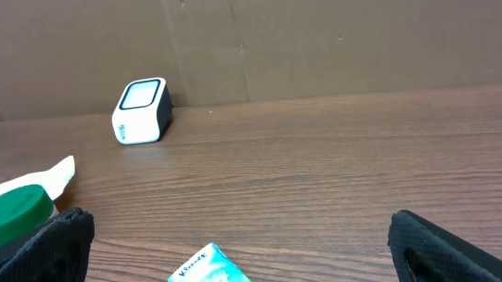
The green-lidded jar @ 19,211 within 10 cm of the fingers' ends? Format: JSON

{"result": false}

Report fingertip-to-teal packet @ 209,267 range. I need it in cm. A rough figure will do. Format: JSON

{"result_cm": 20}

